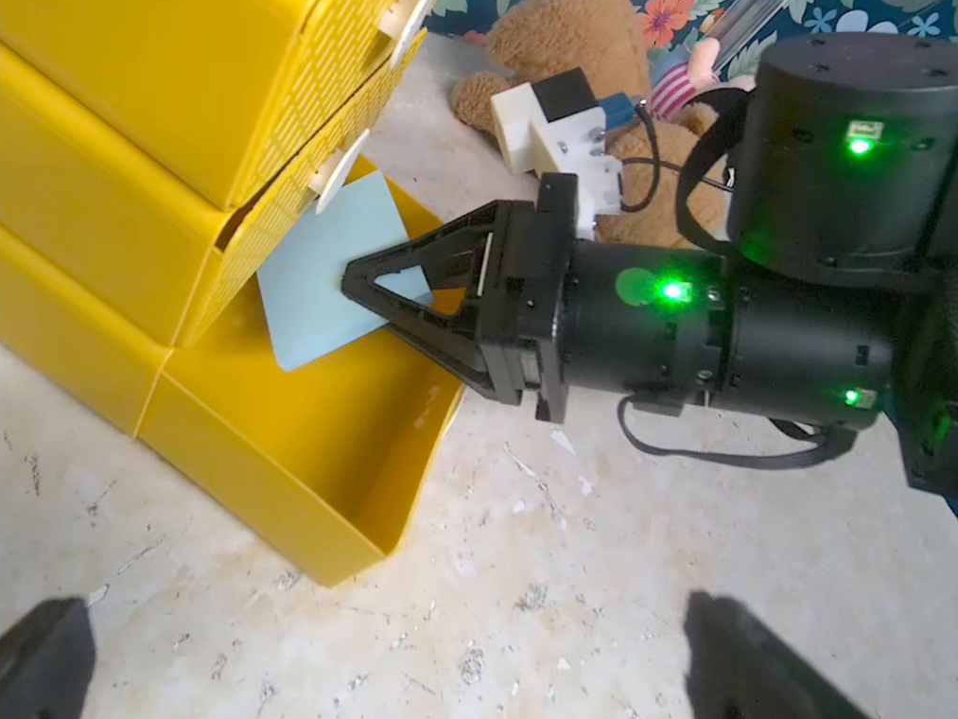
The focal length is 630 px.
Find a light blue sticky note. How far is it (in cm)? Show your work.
Pixel: (321, 276)
Endpoints: (263, 306), (408, 233)
Span in pixels = √((408 − 263)² + (306 − 233)²) = 162 px
Actual span ≈ 7.2 cm
Distance = focal length × actual span / span in pixels = 630 × 7.2 / 162 = 28.0 cm
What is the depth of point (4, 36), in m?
0.175
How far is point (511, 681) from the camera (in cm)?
30.8
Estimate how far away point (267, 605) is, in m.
0.276
